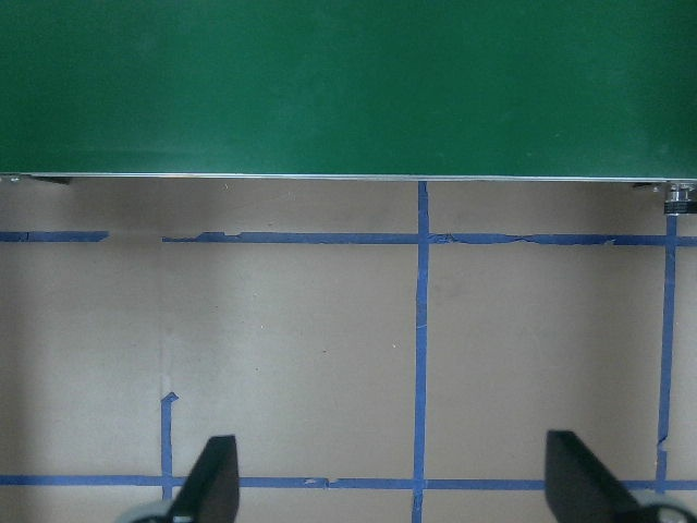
Looking at the spot at [679, 224] and the spot at [342, 130], the camera sits closer to the spot at [342, 130].
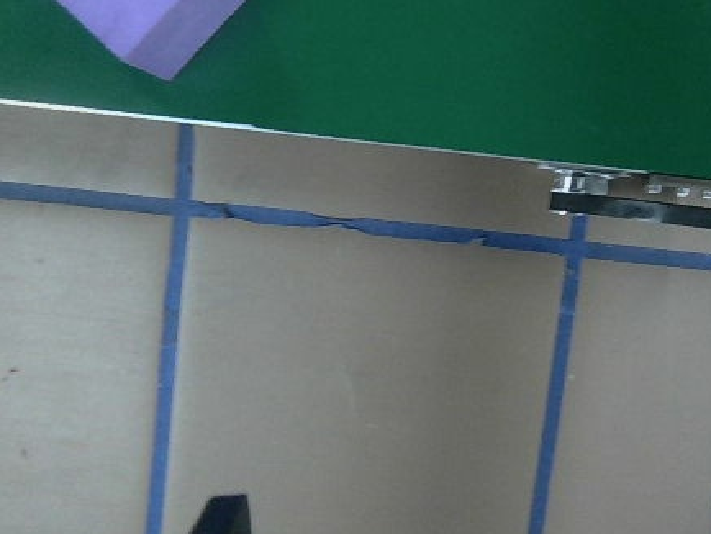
Looking at the spot at [231, 46] and the spot at [312, 479], the camera sits closer to the spot at [231, 46].
